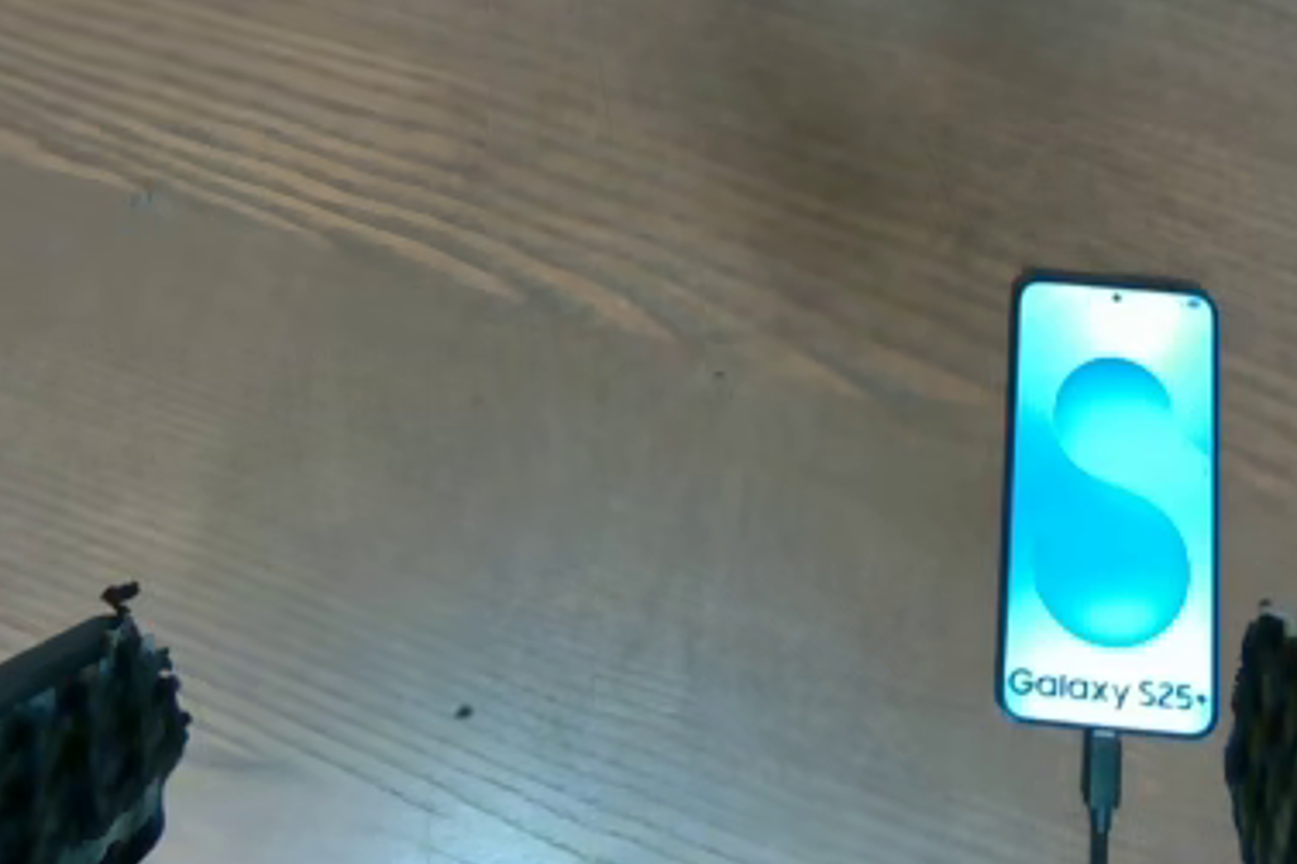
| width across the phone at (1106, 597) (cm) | 7.6 |
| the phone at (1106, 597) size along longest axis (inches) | 6.2 |
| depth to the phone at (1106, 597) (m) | 0.390 |
